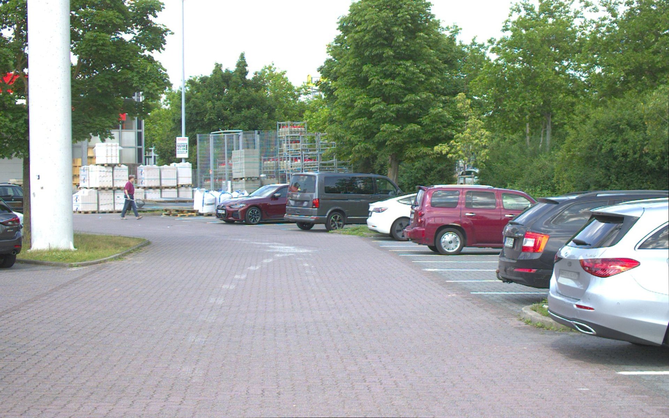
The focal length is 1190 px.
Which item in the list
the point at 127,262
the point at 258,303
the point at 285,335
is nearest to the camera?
the point at 285,335

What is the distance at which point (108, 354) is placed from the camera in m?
11.0

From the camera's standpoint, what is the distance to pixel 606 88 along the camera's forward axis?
58547 mm

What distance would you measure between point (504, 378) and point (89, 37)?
22.1 m

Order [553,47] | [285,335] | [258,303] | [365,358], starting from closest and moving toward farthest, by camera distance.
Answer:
1. [365,358]
2. [285,335]
3. [258,303]
4. [553,47]

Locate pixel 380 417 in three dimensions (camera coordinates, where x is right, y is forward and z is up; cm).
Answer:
(32, 799, -141)

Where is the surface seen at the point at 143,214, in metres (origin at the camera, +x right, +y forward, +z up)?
(-7.66, 48.37, -0.40)

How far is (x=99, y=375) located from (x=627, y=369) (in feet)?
14.6

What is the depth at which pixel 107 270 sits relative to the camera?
21.9m

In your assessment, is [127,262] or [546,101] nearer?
[127,262]

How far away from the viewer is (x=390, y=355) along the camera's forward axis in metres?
11.0

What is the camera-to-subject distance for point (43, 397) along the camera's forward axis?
8752 mm

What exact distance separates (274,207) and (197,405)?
116 ft

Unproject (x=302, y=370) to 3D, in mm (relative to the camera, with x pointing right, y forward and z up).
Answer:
(-248, 10078, -1390)

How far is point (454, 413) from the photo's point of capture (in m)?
8.23

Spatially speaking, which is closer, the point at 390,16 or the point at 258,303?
the point at 258,303

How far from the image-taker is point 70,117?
1022 inches

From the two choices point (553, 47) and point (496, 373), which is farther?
point (553, 47)

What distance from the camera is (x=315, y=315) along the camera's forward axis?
1449cm

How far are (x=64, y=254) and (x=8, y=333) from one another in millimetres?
12292

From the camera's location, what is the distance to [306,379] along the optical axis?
9.55 metres

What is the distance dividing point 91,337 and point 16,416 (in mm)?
4219

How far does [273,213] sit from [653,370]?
33727 mm
